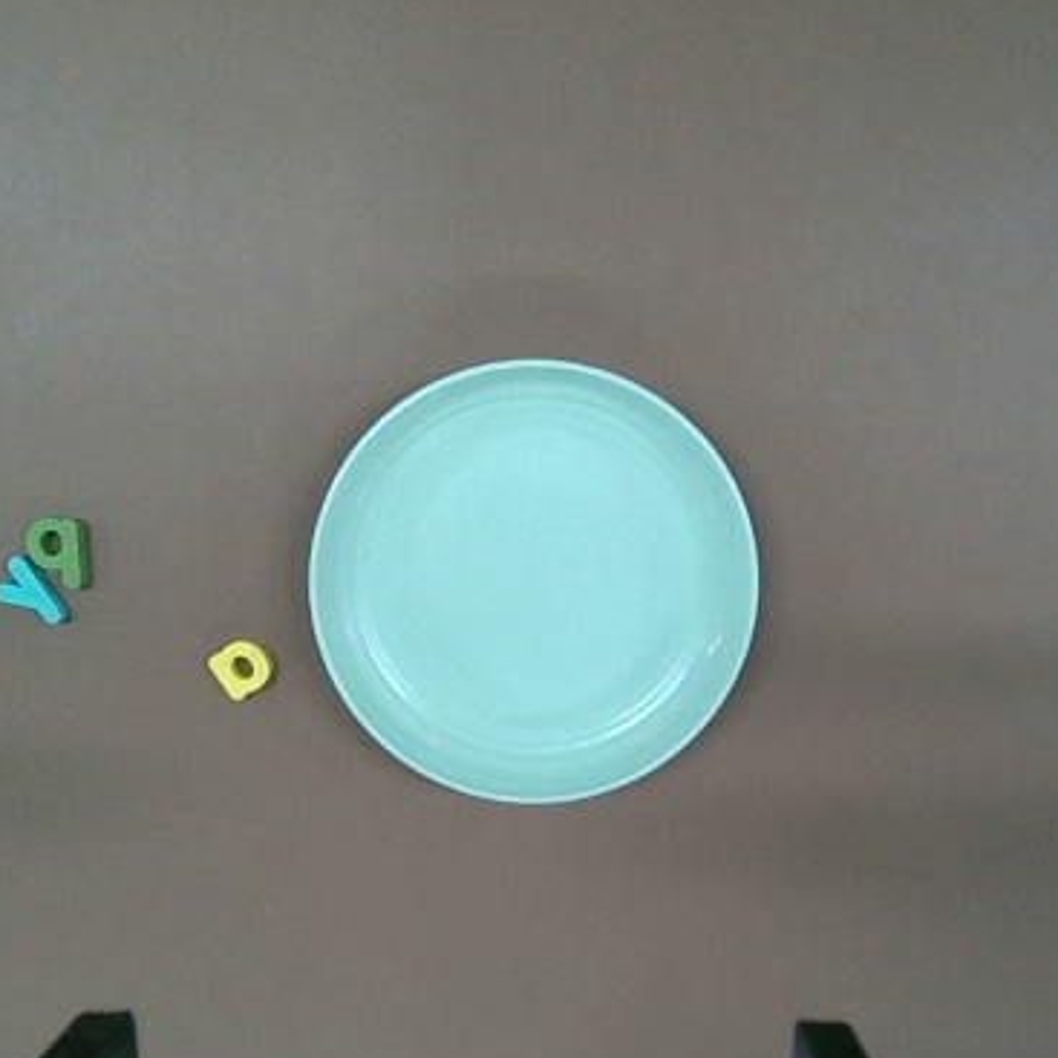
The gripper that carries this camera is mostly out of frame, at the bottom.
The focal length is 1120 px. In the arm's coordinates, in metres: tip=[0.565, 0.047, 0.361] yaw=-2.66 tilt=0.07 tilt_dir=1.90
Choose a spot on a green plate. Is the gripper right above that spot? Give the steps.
Green plate: pixel (537, 563)
Going straight down, the gripper lands at: (526, 623)
Error right in the picture: about 0.005 m
Error up in the picture: about 0.028 m
Picture right, in the arm's axes = (cos(yaw), sin(yaw)) = (cos(-2.66), sin(-2.66)) = (-0.886, -0.463)
Picture up, in the arm's axes = (-sin(yaw), cos(yaw)) = (0.463, -0.886)
Move = error right * picture right + error up * picture up = 0.005 * (-0.886, -0.463) + 0.028 * (0.463, -0.886) = (0.009, -0.027) m
Target = tip + move = (0.565, 0.047) + (0.009, -0.027) = (0.574, 0.020) m
Distance to move = sqrt(0.009^2 + (-0.027)^2) = 0.028 m
Lined up (within 0.02 m)? 0.028 >= 0.02, so no
